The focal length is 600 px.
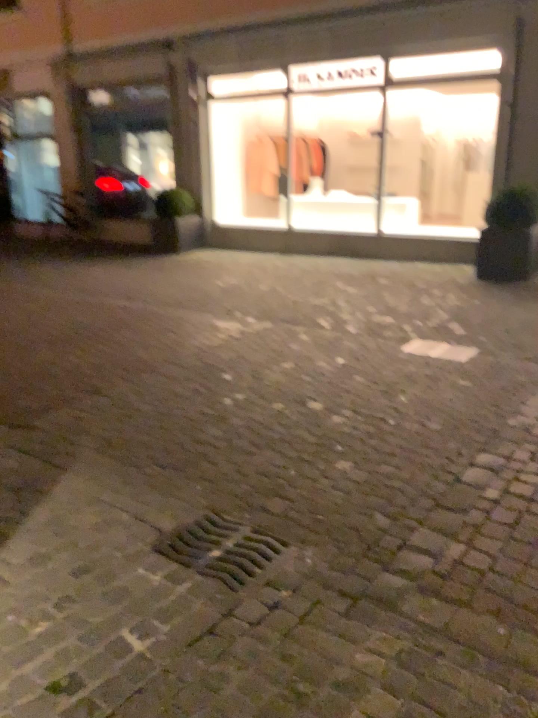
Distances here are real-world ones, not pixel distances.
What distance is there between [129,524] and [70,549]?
0.86 ft

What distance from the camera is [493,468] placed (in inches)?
110

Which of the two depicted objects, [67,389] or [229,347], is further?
[229,347]

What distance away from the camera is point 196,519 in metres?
2.55

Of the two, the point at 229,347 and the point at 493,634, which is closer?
the point at 493,634

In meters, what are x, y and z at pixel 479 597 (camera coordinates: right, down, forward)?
(0.71, 0.83, 2.03)

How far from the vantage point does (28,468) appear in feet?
9.77

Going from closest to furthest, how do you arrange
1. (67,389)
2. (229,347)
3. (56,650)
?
(56,650)
(67,389)
(229,347)

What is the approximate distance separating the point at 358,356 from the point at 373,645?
2701 millimetres

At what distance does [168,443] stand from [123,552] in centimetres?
93

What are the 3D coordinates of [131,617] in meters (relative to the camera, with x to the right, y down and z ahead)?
(-0.44, 0.87, 1.96)

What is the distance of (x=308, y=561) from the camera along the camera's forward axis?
2246 millimetres

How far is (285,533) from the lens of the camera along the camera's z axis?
2430mm

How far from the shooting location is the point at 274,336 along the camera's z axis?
4.89 metres

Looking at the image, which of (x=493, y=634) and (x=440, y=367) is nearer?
(x=493, y=634)

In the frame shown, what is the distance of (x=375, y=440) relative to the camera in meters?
3.12

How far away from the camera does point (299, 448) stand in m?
3.07

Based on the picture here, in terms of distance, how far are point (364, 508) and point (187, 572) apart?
0.80 m

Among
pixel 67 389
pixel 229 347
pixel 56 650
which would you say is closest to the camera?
pixel 56 650

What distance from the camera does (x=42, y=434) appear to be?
3.33 m

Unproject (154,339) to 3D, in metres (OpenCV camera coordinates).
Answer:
(-0.93, -0.10, 4.91)

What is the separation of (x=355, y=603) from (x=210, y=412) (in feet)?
5.62

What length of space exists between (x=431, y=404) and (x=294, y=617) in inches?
73.9
